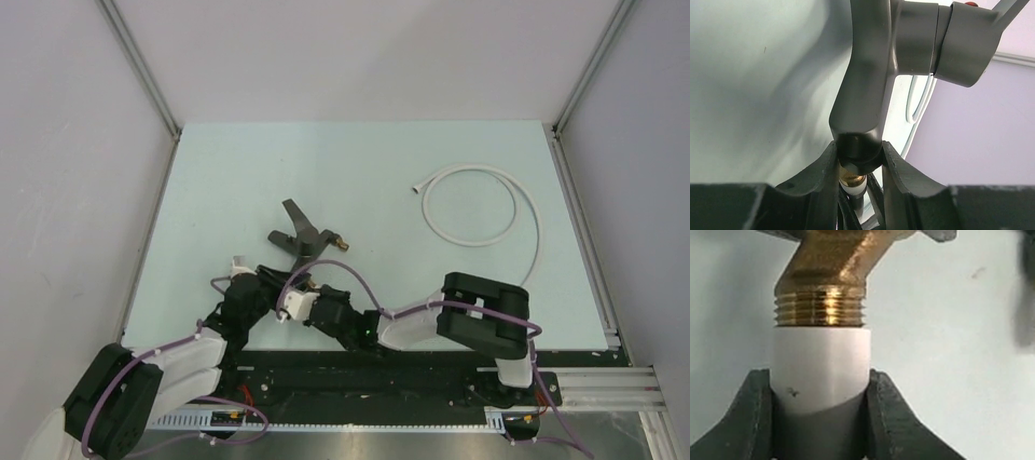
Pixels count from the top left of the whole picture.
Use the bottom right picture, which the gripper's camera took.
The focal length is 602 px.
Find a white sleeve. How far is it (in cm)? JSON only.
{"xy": [822, 356], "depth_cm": 12.0}
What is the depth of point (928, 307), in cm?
21.6
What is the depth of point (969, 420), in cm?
22.7
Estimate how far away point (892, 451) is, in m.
0.093
